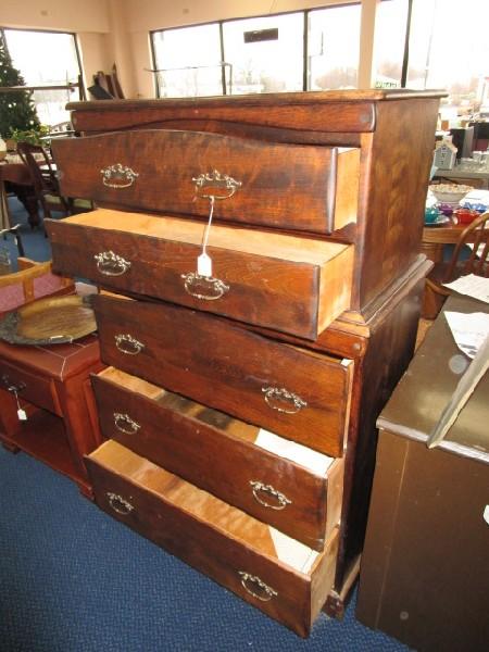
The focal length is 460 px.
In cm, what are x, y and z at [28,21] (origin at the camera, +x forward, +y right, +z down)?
(681, -321, -454)

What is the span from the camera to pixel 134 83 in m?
8.34

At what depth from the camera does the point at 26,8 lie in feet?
22.1

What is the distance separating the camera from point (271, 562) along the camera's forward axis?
0.95 meters

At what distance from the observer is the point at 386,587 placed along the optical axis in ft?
3.38

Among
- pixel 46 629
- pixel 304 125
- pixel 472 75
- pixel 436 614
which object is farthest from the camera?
pixel 472 75

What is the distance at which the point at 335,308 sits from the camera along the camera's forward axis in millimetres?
756

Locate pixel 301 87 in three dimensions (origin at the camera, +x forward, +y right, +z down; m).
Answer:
(7.12, 0.89, -3.71)

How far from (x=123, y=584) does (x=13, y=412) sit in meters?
0.78

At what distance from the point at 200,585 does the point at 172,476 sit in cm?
30

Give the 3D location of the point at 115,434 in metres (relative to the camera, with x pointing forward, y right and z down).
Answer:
(1.22, -0.34, 0.29)

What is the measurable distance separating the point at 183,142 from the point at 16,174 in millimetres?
4587

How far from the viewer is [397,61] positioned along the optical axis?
628 cm

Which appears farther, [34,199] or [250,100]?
[34,199]

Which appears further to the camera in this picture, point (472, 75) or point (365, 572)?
point (472, 75)

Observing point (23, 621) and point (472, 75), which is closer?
point (23, 621)

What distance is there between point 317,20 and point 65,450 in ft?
22.9

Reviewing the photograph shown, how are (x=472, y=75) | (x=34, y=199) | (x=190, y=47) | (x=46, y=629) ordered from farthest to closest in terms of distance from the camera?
(x=190, y=47) → (x=472, y=75) → (x=34, y=199) → (x=46, y=629)

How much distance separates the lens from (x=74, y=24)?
7.36 metres

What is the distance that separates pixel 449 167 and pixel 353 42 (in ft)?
14.0

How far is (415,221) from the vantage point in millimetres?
991

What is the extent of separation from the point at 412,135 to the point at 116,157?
1.80 ft

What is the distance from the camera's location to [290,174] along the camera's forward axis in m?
0.66
